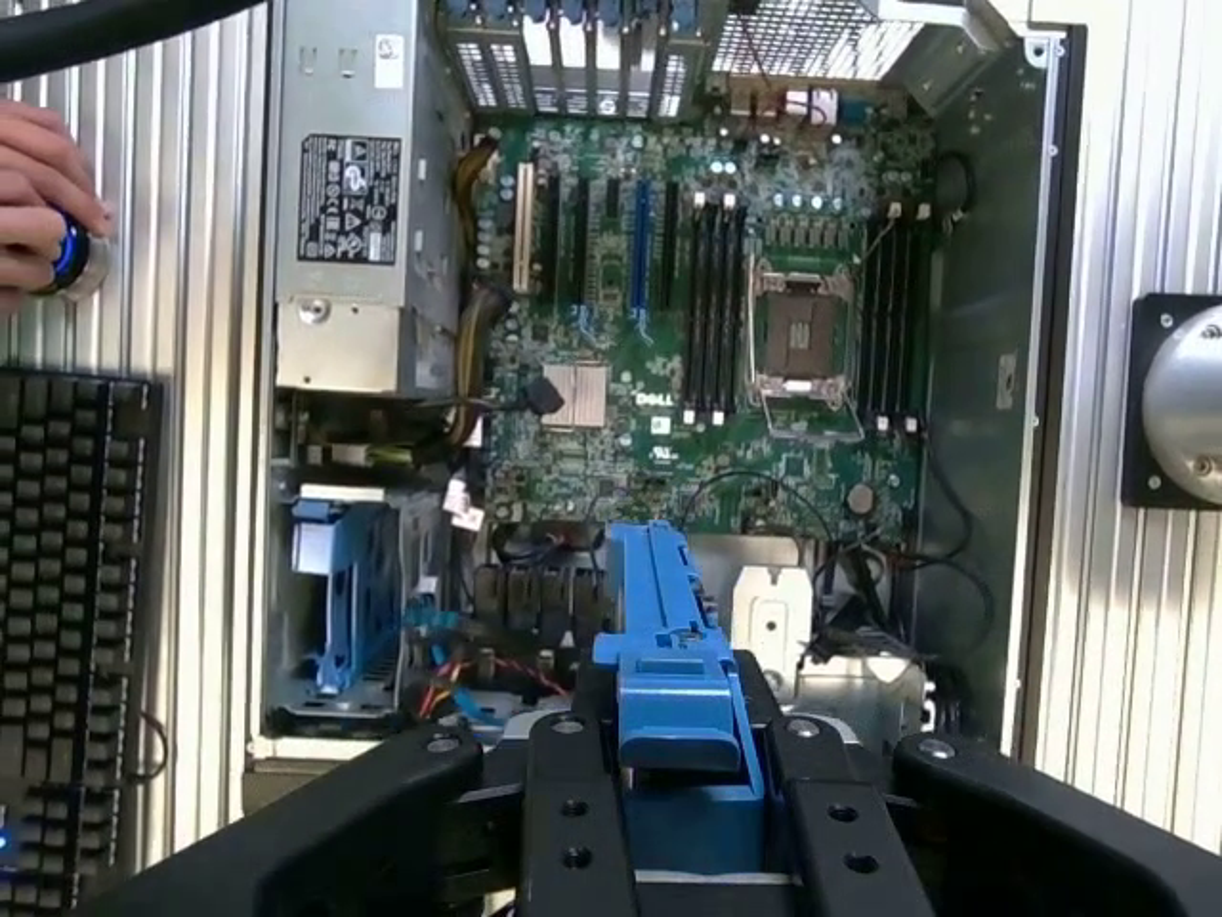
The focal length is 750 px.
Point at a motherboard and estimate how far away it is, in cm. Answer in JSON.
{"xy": [718, 310], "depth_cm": 53.1}
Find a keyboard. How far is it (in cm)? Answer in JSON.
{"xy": [79, 434], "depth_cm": 51.8}
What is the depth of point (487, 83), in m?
0.479
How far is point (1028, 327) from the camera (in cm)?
39.5
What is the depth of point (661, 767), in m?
0.106
